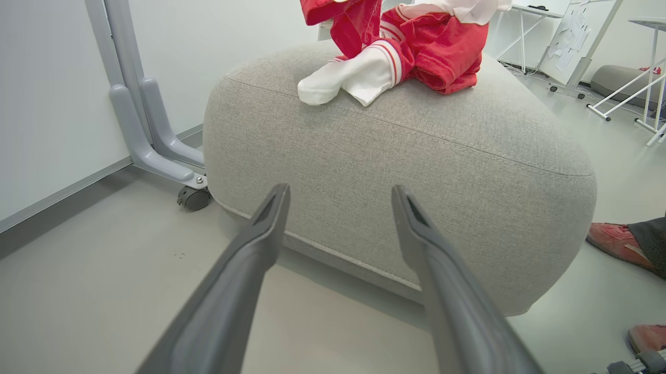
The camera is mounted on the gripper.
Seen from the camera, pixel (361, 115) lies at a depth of 11.9 inches.
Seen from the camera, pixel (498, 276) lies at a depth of 11.9 inches.
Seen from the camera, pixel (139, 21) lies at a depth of 19.6 inches.
